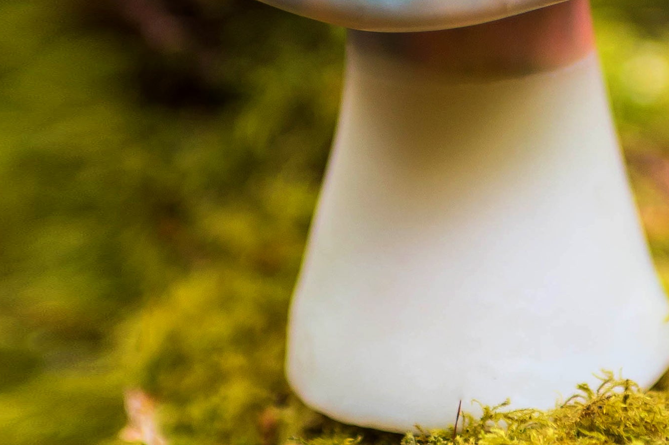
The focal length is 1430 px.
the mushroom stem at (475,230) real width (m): 0.04
